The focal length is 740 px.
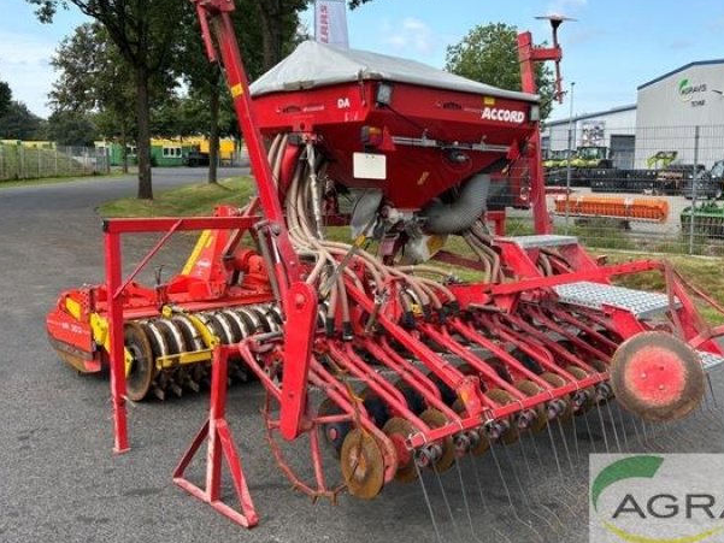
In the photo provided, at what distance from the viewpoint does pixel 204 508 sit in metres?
3.59

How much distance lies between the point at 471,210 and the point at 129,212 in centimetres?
1488

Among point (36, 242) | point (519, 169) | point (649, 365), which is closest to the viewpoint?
point (649, 365)

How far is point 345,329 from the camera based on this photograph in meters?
3.70

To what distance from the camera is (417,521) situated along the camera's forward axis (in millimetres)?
3440

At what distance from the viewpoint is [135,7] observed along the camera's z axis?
64.8 ft

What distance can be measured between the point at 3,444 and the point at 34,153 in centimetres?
3513

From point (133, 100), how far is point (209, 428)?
126 feet

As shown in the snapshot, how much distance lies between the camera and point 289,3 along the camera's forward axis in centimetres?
1669

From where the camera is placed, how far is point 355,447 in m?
3.00

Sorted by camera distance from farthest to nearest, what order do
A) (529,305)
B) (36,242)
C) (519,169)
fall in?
(36,242) → (519,169) → (529,305)

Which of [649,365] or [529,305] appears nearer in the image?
[649,365]

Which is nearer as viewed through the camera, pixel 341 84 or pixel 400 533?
pixel 400 533

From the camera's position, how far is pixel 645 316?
3817mm

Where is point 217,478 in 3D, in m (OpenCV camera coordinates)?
(-0.69, 0.99, 3.57)

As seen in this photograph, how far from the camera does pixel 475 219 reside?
4990mm

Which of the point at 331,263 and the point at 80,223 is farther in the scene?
the point at 80,223

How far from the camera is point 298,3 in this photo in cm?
1705

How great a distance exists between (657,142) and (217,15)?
2116 centimetres

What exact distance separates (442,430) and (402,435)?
168mm

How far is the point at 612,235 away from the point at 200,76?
1466cm

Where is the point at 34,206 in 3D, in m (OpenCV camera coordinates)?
(-8.45, -1.69, 19.30)

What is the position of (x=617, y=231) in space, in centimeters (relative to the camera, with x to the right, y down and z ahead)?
(472, -73, 1349)
